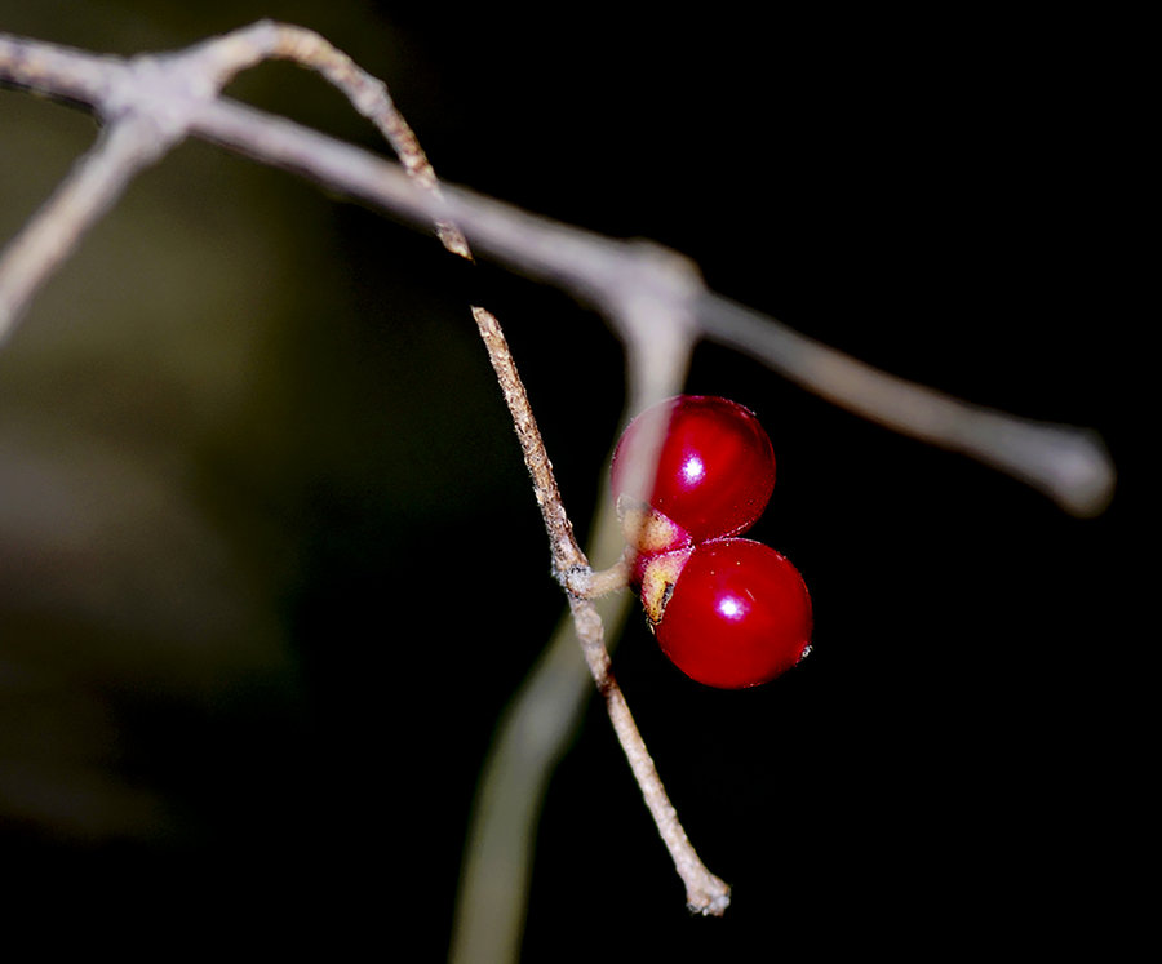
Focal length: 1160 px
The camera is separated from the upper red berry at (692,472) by 5 cm.
